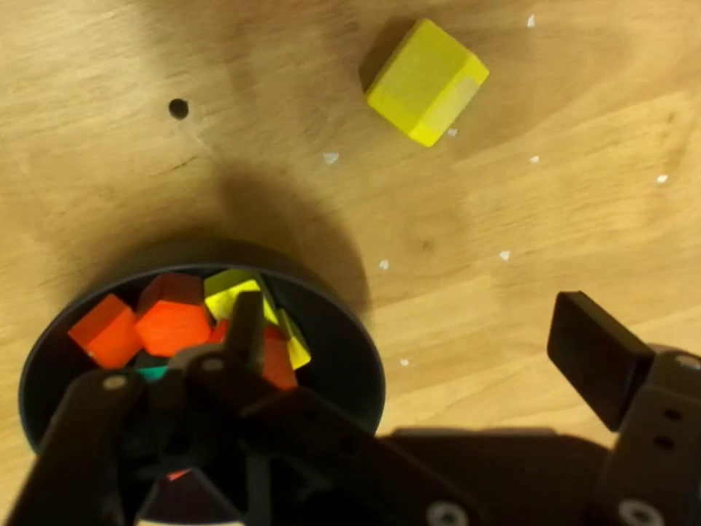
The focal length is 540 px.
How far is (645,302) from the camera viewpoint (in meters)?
0.364

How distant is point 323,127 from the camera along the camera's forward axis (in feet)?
0.861

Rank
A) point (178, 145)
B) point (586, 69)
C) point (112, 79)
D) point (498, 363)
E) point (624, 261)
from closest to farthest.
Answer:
point (112, 79), point (178, 145), point (586, 69), point (624, 261), point (498, 363)

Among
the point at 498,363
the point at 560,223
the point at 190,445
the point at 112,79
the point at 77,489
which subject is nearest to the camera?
the point at 77,489

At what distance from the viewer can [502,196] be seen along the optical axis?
30.2 centimetres

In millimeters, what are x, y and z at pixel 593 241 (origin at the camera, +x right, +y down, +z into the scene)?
(144, -13, 330)

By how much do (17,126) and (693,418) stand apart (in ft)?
0.871

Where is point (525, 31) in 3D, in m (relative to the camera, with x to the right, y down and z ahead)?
(0.082, -0.109, 0.259)

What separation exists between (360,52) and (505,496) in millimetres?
213

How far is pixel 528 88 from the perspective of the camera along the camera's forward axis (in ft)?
0.896

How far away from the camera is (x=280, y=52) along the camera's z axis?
24.2 centimetres

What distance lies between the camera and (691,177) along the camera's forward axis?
0.320 meters

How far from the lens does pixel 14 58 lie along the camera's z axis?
220 mm

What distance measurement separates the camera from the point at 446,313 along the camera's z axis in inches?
13.26

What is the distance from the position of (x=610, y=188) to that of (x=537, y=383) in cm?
14.6

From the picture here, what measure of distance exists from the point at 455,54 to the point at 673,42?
12.8cm

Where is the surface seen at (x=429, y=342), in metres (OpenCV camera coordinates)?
(0.050, 0.051, 0.347)

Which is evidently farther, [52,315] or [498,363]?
[498,363]

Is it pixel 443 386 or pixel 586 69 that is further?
pixel 443 386

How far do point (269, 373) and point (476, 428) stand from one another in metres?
0.191

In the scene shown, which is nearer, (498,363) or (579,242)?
(579,242)

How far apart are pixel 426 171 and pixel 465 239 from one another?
5.1 cm

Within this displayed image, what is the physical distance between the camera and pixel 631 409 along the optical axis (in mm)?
96
